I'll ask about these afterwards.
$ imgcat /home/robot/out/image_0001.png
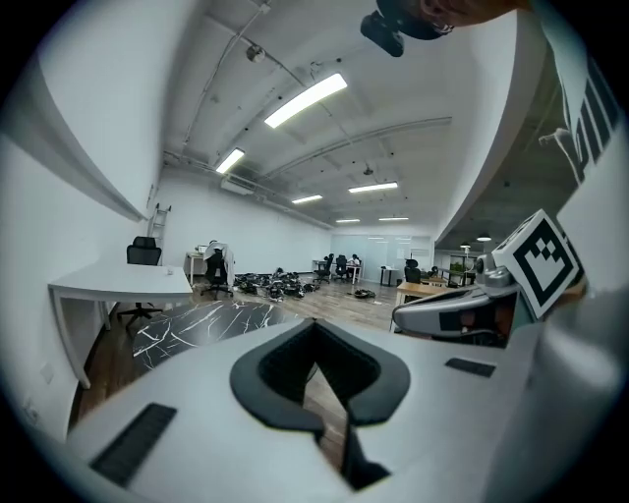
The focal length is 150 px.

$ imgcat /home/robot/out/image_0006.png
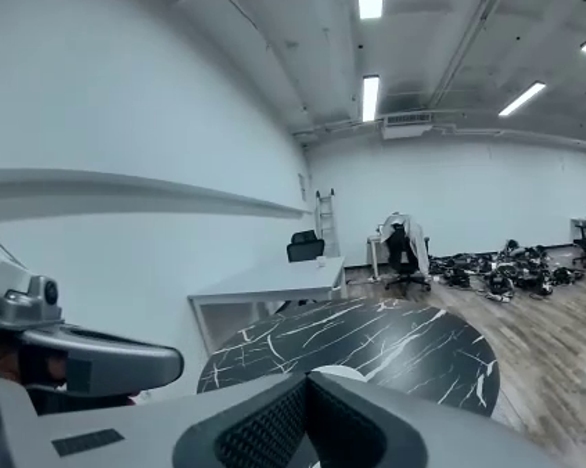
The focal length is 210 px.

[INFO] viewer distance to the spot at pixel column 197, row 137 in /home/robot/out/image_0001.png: 2.1m.
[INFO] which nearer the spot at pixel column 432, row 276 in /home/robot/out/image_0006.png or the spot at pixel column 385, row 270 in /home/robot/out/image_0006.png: The spot at pixel column 432, row 276 in /home/robot/out/image_0006.png.
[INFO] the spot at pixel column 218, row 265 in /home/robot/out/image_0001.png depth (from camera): 2.5m.
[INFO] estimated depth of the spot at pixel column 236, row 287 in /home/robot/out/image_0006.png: 1.3m.
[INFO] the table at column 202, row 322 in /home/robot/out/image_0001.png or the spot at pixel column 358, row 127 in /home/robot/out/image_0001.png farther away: The spot at pixel column 358, row 127 in /home/robot/out/image_0001.png.
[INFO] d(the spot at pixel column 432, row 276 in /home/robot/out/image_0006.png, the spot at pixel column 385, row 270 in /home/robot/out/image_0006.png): 1.0m.
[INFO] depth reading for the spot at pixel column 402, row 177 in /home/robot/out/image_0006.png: 4.1m.
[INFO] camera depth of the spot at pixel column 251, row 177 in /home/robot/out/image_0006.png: 2.2m.
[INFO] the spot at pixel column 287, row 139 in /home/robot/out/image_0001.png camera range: 2.7m.
